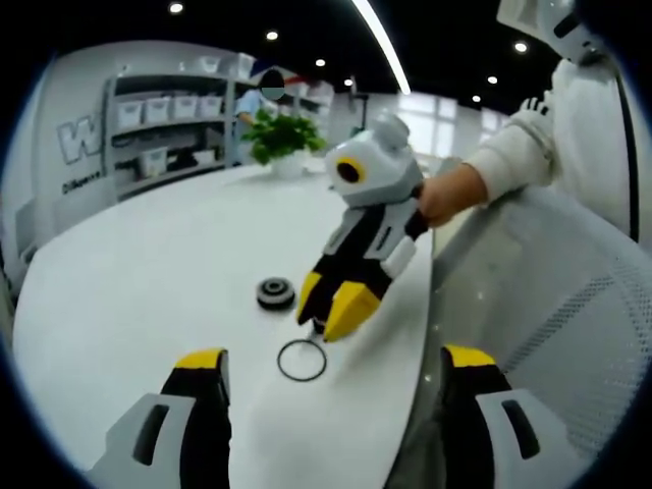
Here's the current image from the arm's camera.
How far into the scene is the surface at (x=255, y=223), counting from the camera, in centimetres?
Approximately 43.2 centimetres.
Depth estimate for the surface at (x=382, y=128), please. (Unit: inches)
The depth is 6.2 inches.
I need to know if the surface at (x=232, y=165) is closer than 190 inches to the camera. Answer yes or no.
Yes.
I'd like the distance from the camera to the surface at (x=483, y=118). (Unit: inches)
The camera is 127.3 inches from the surface at (x=483, y=118).
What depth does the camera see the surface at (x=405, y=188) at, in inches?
Looks like 6.7 inches.
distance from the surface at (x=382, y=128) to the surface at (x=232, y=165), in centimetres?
I get 252.5 centimetres.
